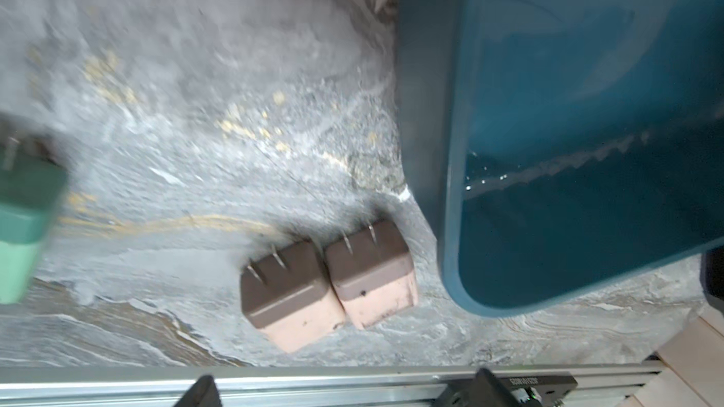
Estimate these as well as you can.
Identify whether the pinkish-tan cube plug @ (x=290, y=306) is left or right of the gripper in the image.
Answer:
left
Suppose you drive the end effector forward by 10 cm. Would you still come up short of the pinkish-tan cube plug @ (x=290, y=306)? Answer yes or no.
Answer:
no
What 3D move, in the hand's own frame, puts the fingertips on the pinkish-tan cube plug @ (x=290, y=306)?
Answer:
2.7 cm left, 3.4 cm down, 6.2 cm forward
